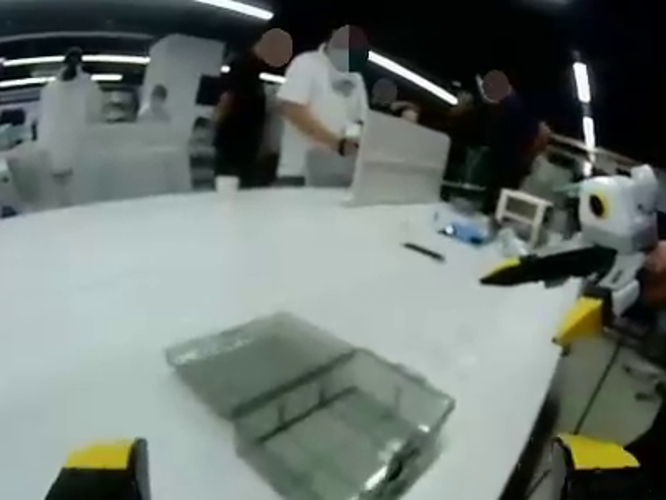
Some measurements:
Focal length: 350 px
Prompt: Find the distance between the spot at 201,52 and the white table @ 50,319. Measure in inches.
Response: I'd say 201.9 inches.

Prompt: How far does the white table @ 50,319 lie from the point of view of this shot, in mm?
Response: 355 millimetres or so.

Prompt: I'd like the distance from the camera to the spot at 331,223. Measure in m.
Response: 1.016 metres, roughly.

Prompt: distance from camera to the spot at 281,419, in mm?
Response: About 283 millimetres.

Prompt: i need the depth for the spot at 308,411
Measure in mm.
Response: I'd estimate 308 millimetres.

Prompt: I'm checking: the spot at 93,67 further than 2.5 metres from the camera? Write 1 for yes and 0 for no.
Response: 1

